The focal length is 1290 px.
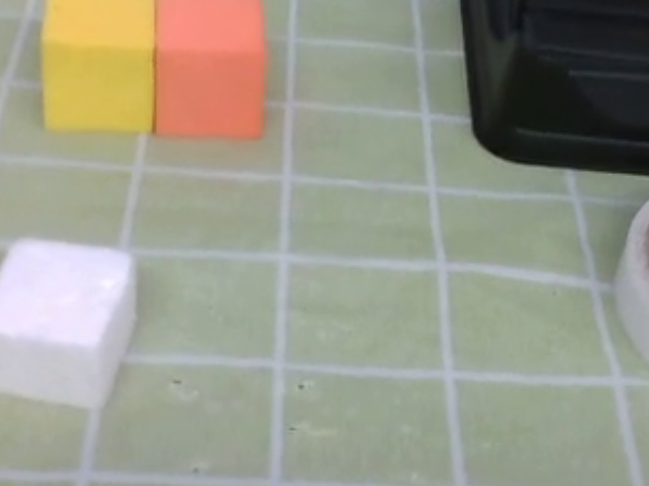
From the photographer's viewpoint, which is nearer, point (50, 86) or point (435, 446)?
point (435, 446)

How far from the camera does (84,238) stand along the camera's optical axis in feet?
1.36

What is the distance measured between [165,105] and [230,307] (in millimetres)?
88

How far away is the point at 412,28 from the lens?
52.6cm

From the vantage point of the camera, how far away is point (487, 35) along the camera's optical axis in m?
0.48

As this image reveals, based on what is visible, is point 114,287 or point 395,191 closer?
point 114,287

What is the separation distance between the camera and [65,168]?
441 mm

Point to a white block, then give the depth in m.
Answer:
(56, 317), 0.354 m

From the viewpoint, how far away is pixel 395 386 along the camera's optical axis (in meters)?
0.38

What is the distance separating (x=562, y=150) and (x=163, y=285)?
15.2 cm

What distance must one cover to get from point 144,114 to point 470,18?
5.58 inches

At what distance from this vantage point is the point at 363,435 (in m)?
0.36

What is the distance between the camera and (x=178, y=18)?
0.45 metres

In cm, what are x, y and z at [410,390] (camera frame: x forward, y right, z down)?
(37.8, 2.5, 4.3)

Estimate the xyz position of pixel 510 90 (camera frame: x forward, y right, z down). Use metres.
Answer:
(0.450, 0.065, -0.053)

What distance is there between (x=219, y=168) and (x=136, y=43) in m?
0.05

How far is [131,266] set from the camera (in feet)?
1.22

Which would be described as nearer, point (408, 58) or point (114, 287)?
point (114, 287)
